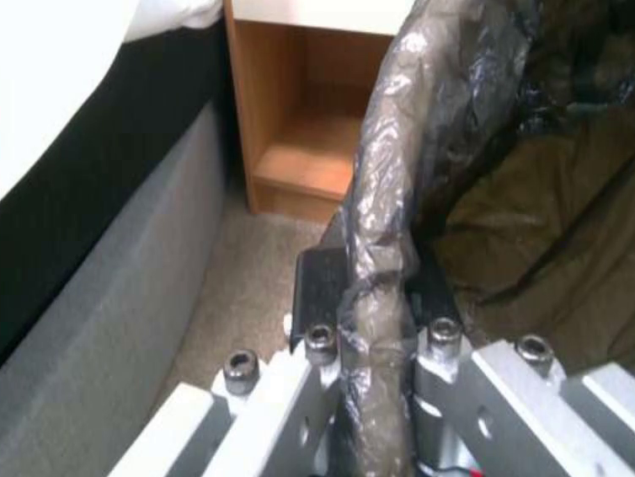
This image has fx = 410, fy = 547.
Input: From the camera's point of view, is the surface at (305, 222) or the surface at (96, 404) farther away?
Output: surface at (305, 222)
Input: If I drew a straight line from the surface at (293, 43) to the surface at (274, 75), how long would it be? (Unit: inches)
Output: 3.9
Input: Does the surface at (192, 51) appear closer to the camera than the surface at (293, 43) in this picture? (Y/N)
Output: Y
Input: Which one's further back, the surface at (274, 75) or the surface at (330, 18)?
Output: surface at (274, 75)
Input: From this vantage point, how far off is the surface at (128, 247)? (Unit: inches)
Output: 16.6
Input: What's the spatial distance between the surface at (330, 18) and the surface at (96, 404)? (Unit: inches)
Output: 16.6
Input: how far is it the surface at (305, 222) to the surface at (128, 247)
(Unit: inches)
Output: 13.0
